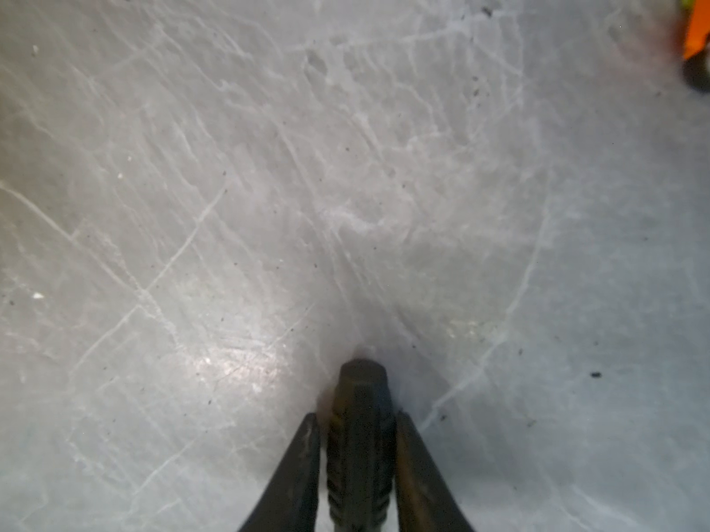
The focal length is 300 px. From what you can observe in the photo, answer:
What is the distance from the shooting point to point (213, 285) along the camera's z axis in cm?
9.5

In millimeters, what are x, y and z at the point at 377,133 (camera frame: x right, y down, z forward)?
(7, -37, 87)

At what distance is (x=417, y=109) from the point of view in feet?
0.28

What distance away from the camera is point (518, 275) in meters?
0.09

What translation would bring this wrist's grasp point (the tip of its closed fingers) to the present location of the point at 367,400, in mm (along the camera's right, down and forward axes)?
(4, -12, -10)

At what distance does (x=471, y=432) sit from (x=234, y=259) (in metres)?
0.09

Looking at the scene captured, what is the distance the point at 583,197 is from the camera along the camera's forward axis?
8.7 cm

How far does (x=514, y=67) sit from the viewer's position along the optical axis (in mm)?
83

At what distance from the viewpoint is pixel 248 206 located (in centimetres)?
9.1

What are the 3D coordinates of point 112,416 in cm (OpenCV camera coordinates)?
(-8.2, 4.7, 10.2)

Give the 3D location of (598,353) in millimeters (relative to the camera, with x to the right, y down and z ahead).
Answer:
(76, 25, 94)

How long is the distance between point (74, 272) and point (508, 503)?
15.9 centimetres

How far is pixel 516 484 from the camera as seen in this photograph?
0.10 meters

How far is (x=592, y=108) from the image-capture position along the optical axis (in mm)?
84

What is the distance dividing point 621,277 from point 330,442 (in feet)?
0.33

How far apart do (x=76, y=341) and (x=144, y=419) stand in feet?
0.11

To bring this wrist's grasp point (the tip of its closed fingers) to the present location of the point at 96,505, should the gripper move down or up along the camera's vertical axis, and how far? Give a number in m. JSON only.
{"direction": "down", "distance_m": 0.030}

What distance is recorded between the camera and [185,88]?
0.09 m

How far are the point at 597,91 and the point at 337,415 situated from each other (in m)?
0.12

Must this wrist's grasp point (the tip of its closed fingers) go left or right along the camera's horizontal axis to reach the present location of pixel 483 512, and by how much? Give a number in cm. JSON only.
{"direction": "right", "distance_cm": 4.4}

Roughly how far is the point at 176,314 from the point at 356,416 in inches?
2.51

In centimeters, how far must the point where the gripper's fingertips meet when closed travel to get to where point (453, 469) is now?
3.7
